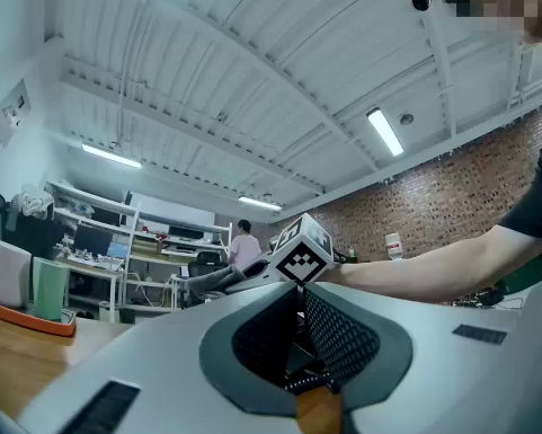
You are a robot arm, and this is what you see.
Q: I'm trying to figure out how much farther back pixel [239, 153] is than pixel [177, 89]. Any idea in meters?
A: 1.23 m.
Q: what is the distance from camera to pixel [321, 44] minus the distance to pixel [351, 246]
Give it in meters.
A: -2.71 m.
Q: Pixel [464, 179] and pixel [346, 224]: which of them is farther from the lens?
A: Pixel [346, 224].
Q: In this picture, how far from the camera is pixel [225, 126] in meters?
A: 2.59 m.
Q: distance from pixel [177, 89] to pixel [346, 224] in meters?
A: 4.44 m.
